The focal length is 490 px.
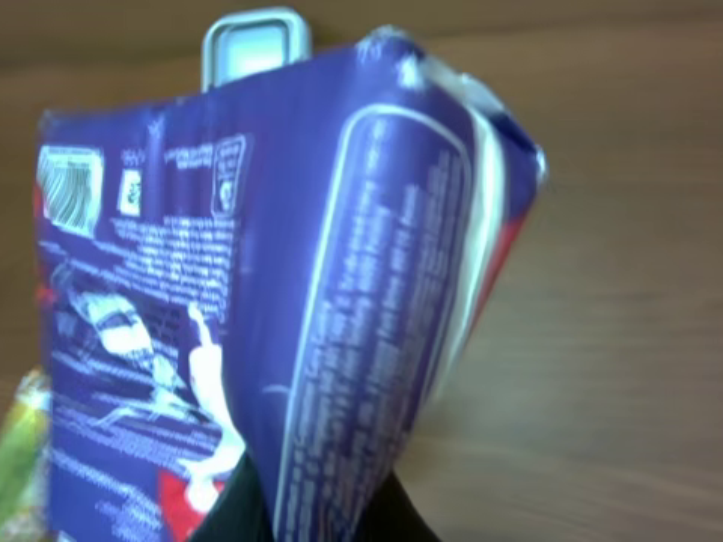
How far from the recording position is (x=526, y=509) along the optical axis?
293mm

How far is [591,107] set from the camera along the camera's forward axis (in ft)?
1.183

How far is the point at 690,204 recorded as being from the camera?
1.080 feet

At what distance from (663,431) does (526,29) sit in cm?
29.3

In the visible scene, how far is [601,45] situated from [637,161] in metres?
0.098

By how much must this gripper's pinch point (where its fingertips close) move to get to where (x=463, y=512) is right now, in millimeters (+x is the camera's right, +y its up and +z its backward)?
(70, -110, -204)

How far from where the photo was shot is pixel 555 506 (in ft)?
0.965

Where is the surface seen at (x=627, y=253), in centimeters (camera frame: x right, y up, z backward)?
(16.9, 1.1, -32.9)

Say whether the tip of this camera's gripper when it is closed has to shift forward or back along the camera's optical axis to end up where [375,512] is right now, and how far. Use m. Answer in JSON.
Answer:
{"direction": "back", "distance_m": 0.034}

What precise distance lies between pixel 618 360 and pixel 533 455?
0.078m

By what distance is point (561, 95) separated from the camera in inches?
14.53

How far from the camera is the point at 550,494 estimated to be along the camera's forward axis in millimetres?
296

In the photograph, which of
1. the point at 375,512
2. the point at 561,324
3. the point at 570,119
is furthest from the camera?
the point at 570,119

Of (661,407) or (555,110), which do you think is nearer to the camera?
(661,407)

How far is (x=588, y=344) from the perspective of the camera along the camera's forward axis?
0.319m

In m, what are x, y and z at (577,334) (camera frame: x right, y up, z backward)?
(0.135, -0.040, -0.321)

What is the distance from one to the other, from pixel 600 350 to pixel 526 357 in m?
0.043

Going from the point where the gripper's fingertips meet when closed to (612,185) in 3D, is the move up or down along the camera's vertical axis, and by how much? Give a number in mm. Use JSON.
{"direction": "up", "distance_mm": 91}

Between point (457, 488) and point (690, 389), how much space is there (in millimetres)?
147

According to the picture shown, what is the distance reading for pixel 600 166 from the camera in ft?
1.140

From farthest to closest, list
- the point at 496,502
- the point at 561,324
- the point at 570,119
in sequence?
the point at 570,119 → the point at 561,324 → the point at 496,502

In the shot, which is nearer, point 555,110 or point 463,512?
point 463,512

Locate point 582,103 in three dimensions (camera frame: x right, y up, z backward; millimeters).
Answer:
(156, 120, -364)

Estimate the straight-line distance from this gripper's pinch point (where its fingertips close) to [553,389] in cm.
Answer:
25.7

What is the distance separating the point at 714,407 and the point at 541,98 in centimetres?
22.8

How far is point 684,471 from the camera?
0.954 ft
